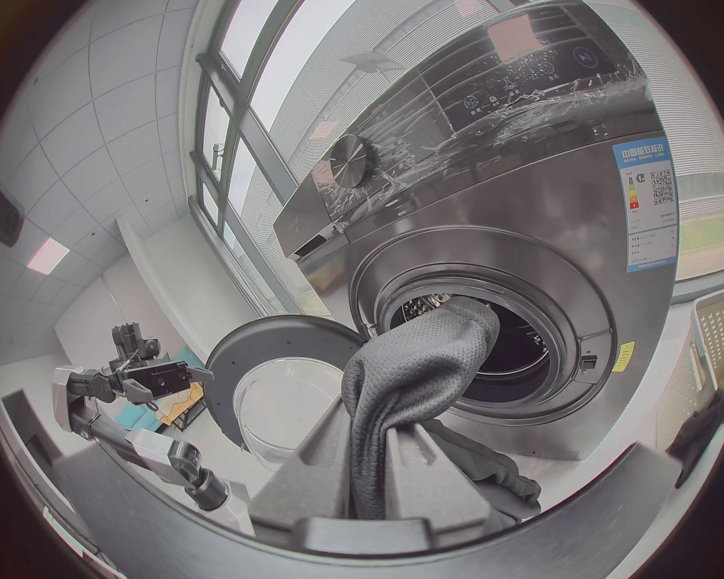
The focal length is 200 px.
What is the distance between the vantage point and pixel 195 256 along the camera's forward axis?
113.00 inches

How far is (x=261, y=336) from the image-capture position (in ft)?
1.162

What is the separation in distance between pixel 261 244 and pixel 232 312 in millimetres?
1804

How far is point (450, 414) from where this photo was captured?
432 millimetres

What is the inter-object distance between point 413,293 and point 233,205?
2782 mm

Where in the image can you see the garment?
(415,369)

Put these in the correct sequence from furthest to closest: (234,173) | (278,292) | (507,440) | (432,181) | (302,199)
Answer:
1. (278,292)
2. (234,173)
3. (507,440)
4. (302,199)
5. (432,181)

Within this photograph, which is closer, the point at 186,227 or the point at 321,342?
the point at 321,342

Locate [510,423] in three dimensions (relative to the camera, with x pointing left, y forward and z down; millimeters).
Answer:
(-321, 307, 290)

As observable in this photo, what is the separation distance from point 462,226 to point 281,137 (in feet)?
4.882

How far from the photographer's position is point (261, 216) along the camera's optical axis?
1.826 meters

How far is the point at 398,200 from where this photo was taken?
19.8 centimetres

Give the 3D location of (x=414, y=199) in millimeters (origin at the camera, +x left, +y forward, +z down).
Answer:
(-54, 188, -92)

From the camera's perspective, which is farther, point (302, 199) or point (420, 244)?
point (302, 199)

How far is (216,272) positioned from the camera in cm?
312.7

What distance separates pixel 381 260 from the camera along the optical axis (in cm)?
28.0

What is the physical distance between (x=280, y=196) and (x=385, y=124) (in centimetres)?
127.3

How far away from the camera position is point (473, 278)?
212mm
